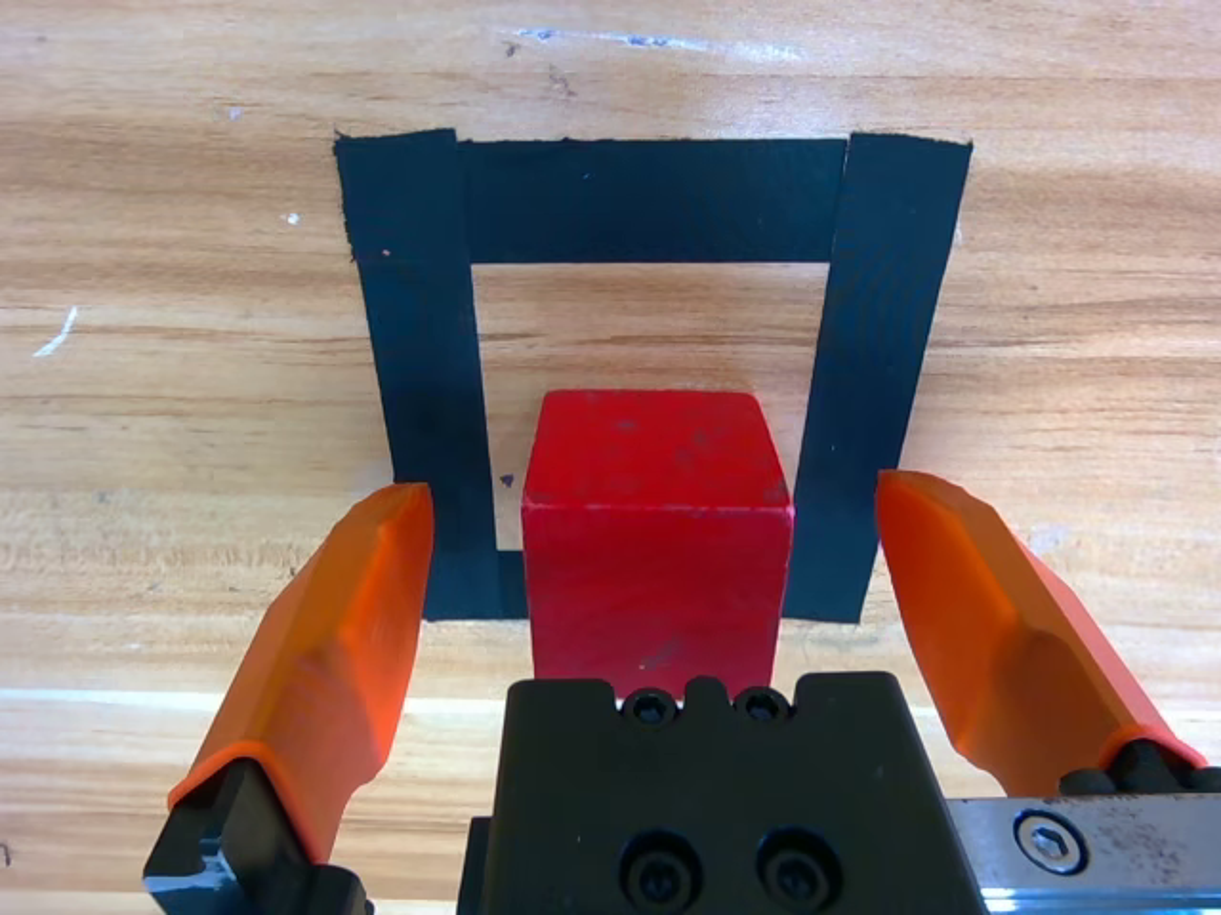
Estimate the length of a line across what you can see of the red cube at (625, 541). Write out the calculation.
Actual size: about 3.8 cm
Edges: (523, 540), (790, 545)
Size in the image = sqrt((790 - 523)^2 + (545 - 540)^2) = 267 px
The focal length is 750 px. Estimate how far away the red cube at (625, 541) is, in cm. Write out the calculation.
Distance from the camera = focal length * actual size / size in the image = 750 * 3.8 / 267 = 10.7 cm
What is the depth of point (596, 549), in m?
0.11
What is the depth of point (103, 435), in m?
0.15
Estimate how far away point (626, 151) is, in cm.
12.1
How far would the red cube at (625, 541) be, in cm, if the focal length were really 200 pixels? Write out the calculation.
Distance from the camera = focal length * actual size / size in the image = 200 * 3.8 / 267 = 2.8 cm
